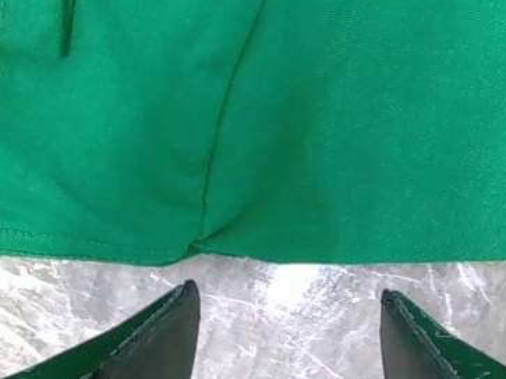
left or right from the gripper to the green cloth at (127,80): left
forward TCP travel left to the green cloth: 6.0 centimetres
